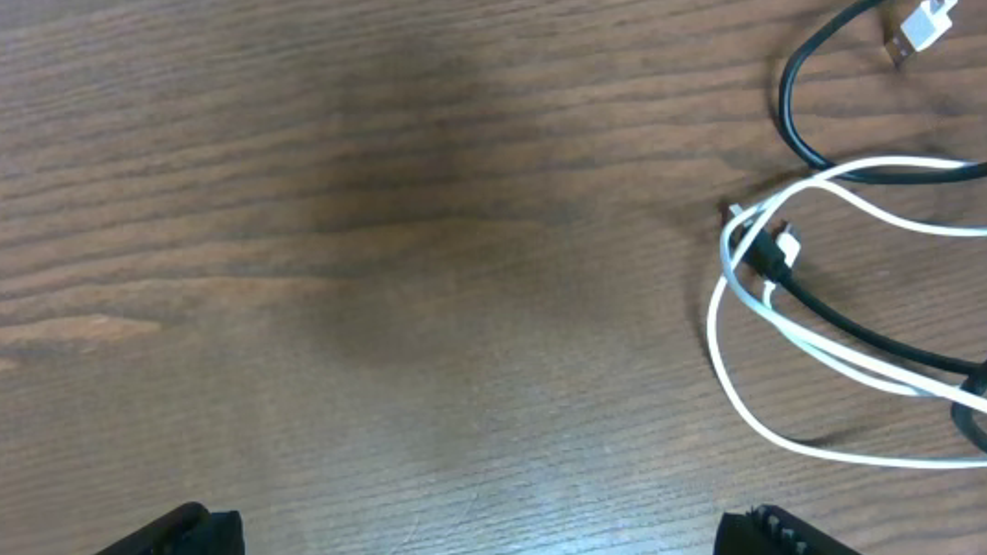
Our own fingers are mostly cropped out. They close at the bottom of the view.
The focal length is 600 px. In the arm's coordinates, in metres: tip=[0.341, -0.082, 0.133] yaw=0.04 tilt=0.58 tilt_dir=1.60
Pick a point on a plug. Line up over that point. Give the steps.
Plug: at (928, 23)
Going straight down, the gripper lands at: (475, 457)
Offset right in the picture ≈ 0.182 m
Offset up in the picture ≈ 0.176 m
Picture right, in the arm's axes = (cos(yaw), sin(yaw)) = (cos(0.04), sin(0.04)) = (0.999, 0.040)
Picture up, in the arm's axes = (-sin(yaw), cos(yaw)) = (-0.040, 0.999)
Move = offset right × picture right + offset up × picture up = 0.182 × (0.999, 0.040) + 0.176 × (-0.040, 0.999) = (0.175, 0.183) m
Goal = tip + move = (0.341, -0.082) + (0.175, 0.183) = (0.516, 0.101) m
Length of the move = √(0.175² + 0.183²) = 0.253 m
Lined up before moving (within 0.02 m)? 0.253 ≥ 0.02, so no
